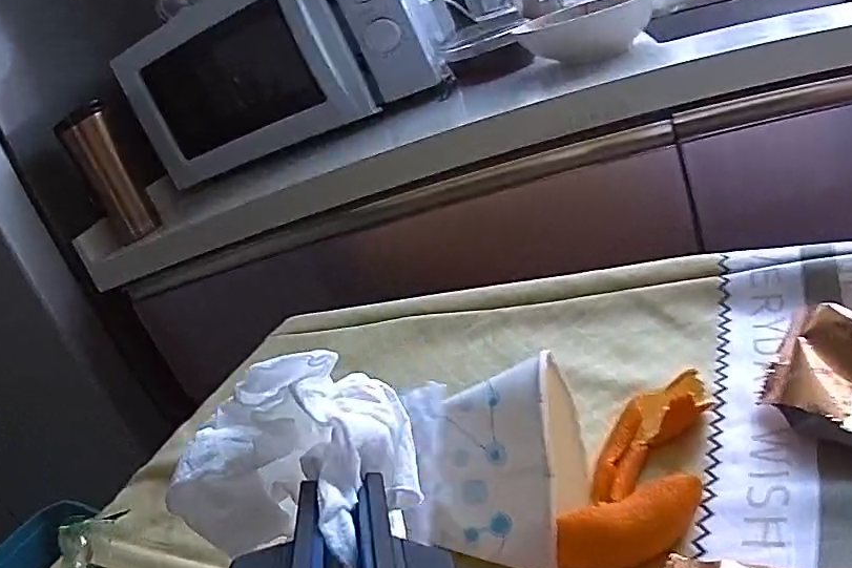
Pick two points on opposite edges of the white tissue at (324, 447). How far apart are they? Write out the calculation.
True span ≈ 5.1 cm
Endpoints: (235, 555), (380, 381)
Span in pixels = sqrt((380 - 235)^2 + (555 - 381)^2) = 226 px
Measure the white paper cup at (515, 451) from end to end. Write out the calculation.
True span ≈ 8.2 cm
Endpoints: (501, 563), (528, 360)
Span in pixels = sqrt((528 - 501)^2 + (563 - 360)^2) = 205 px
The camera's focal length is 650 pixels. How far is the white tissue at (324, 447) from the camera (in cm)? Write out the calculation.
Distance from the camera = focal length * true span / span in pixels = 650 * 5.1 / 226 = 14.7 cm
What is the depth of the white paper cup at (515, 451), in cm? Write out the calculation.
Distance from the camera = focal length * true span / span in pixels = 650 * 8.2 / 205 = 26.0 cm
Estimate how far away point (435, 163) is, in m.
0.629
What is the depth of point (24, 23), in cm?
81.6
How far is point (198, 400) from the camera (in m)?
0.935
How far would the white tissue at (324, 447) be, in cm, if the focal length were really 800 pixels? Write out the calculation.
Distance from the camera = focal length * true span / span in pixels = 800 * 5.1 / 226 = 18.1 cm
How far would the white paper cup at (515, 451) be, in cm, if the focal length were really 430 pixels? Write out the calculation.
Distance from the camera = focal length * true span / span in pixels = 430 * 8.2 / 205 = 17.2 cm
